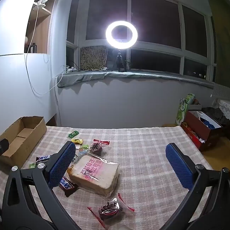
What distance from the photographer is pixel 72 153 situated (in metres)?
0.096

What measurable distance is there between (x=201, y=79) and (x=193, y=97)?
3.891ft

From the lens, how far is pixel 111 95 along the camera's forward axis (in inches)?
32.00

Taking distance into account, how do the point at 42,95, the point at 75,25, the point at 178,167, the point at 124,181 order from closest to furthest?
the point at 178,167 < the point at 124,181 < the point at 42,95 < the point at 75,25

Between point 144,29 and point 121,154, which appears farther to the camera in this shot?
point 144,29

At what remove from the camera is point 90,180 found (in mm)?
198

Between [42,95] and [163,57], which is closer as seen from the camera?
[42,95]

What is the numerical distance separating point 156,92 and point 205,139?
0.521 m

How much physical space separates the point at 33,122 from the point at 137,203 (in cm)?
50.8

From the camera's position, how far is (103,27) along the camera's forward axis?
3.759 feet

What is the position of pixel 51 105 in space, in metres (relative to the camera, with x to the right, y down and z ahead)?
(-0.524, -0.077, 0.788)

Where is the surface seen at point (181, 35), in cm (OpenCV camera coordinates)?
(103.0, -124.8, 112.3)

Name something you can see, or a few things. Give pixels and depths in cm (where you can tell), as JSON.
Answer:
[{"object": "checked tablecloth", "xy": [145, 150], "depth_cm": 33.2}, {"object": "clear wrapper", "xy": [110, 209]}, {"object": "ring light", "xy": [121, 34]}, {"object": "wrapped bread pack", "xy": [96, 175], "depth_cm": 21.1}, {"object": "red box", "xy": [198, 131], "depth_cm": 61.1}, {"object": "green bag", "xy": [182, 110], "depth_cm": 80.4}]

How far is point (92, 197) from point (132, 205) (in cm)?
8.8

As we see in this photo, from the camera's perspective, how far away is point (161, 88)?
78.7cm

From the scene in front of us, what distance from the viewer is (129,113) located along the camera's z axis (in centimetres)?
87.4

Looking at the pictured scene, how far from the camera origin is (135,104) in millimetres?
841

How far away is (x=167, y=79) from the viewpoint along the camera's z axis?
0.755 m
